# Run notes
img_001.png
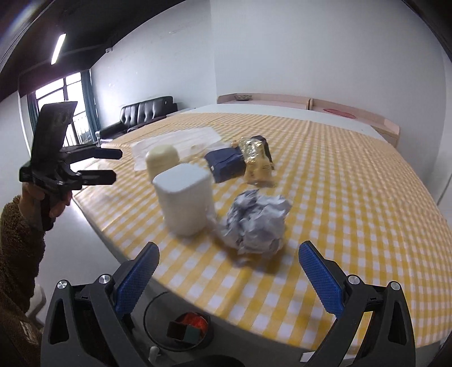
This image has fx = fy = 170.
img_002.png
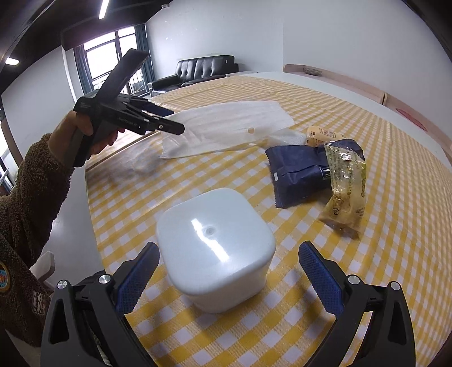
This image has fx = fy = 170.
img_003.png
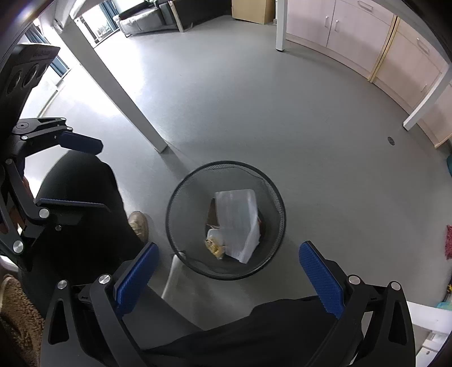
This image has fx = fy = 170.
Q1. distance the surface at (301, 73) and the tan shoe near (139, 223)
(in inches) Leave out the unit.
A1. 46.7

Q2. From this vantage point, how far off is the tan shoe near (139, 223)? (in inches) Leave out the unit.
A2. 24.6

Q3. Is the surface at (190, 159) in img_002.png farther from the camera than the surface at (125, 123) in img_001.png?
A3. No.

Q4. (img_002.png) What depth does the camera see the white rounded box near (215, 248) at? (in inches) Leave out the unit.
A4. 3.1

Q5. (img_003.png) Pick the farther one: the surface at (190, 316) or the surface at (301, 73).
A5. surface at (301, 73)

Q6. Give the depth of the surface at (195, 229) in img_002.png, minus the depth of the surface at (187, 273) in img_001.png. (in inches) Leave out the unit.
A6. -2.6

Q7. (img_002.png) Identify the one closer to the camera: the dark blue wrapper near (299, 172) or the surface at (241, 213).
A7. surface at (241, 213)

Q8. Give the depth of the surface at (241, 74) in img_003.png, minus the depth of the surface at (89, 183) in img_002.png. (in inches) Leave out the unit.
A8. 24.4

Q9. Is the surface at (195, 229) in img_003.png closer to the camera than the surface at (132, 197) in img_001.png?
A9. No.

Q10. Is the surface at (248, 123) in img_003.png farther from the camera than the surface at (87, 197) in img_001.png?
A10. Yes.

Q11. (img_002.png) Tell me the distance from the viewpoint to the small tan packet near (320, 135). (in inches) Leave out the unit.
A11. 8.6

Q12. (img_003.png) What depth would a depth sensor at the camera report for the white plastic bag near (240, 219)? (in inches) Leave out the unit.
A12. 19.4

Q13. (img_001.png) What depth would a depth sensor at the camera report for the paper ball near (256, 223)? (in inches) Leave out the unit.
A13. 5.4

